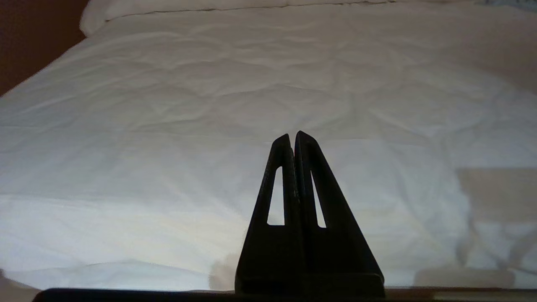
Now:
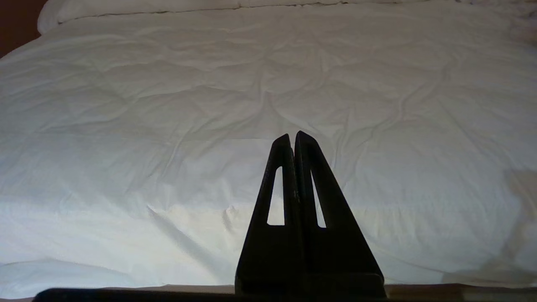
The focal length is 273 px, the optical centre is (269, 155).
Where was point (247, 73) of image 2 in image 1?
[321, 71]
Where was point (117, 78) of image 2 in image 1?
[188, 76]
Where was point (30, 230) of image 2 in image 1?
[133, 232]
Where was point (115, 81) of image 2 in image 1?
[186, 79]
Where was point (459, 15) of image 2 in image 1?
[517, 13]
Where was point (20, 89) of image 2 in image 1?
[93, 87]
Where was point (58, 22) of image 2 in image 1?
[106, 20]
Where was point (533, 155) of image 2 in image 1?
out of view
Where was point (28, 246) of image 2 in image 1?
[123, 248]
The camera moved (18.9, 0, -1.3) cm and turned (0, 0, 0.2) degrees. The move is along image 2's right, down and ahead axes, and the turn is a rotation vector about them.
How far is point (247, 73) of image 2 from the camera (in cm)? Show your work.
Same point in image 1: (321, 71)
Lens distortion: small
Without the rotation = (321, 71) rotated by (0, 0, -0.2) degrees = (321, 71)
Shift in x = 321 - 247 = 74 px
Pixels from centre = 321 - 269 = 52 px
Depth = (focal length * move right - pixels from centre * move ahead) / shift = (273 * 18.9 - 52 * (-1.3)) / 74 = (5159.7 - (-67.6)) / 74 = 5227.3 / 74 = 70.6 cm
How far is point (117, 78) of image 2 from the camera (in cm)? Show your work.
Same point in image 1: (188, 76)
Lens distortion: small
Without the rotation = (188, 76) rotated by (0, 0, -0.2) degrees = (188, 76)
Shift in x = 188 - 117 = 71 px
Pixels from centre = 188 - 269 = -81 px
Depth = (focal length * move right - pixels from centre * move ahead) / shift = (273 * 18.9 - (-81) * (-1.3)) / 71 = (5159.7 - 105.3) / 71 = 5054.4 / 71 = 71.2 cm
